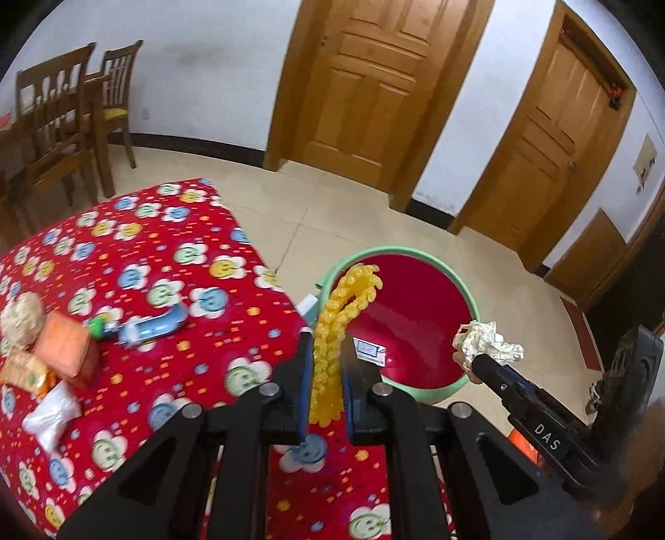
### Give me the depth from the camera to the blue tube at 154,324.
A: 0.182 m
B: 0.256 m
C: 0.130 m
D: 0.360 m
A: 0.182 m

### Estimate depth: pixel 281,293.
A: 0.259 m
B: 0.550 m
A: 0.259 m

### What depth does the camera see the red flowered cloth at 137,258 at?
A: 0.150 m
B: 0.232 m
B: 0.232 m

